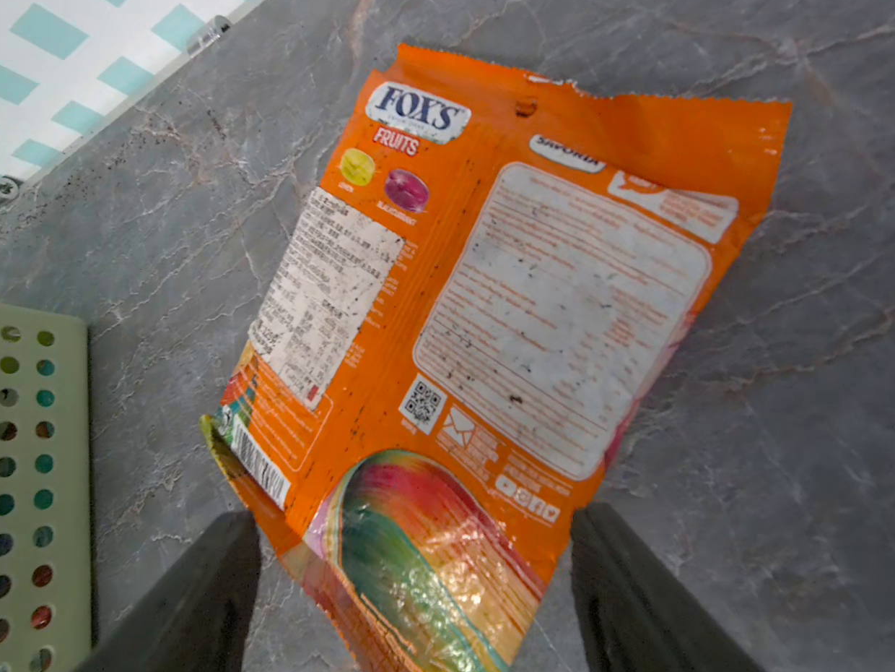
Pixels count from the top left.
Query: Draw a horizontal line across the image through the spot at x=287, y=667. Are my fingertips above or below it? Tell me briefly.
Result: The fingertips appear above the spot at x=287, y=667 in the image.
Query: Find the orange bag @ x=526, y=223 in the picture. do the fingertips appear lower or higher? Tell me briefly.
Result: In the picture, the fingertips appear lower than the orange bag @ x=526, y=223.
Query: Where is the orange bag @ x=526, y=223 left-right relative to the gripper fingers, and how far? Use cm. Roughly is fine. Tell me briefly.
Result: Close to 3 centimeters right.
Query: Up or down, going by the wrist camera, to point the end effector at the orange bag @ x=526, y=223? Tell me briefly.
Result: Shift up.
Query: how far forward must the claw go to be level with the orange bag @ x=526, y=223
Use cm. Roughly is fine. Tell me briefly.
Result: 7 centimeters.
